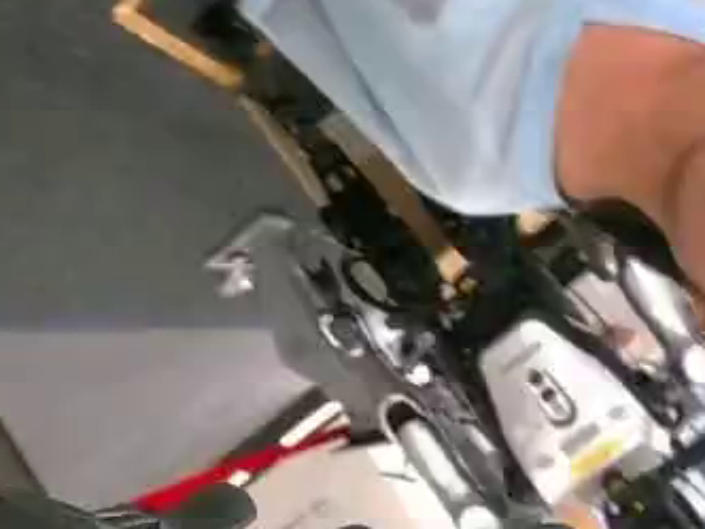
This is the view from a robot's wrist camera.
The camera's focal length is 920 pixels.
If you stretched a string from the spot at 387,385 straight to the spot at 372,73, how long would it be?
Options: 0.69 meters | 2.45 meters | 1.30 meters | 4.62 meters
1.30 meters
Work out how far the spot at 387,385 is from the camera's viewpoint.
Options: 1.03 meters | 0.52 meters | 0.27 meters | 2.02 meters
2.02 meters
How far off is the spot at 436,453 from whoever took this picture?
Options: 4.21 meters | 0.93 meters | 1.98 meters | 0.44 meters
1.98 meters
